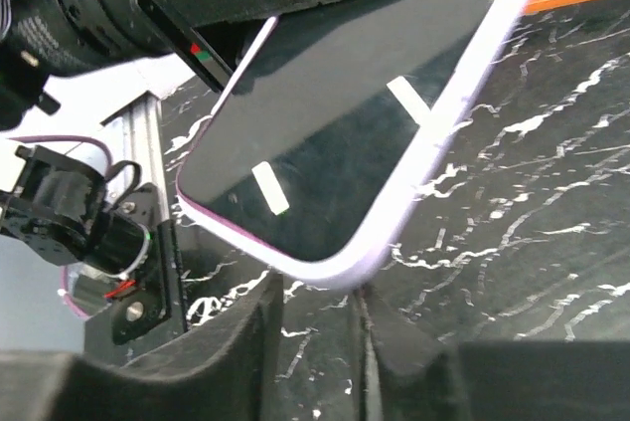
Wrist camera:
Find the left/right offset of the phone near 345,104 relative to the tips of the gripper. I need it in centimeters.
Probably 1.1 centimeters to the right.
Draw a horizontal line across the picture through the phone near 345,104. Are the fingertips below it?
Yes.
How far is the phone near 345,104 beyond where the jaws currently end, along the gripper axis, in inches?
0.7 inches ahead.
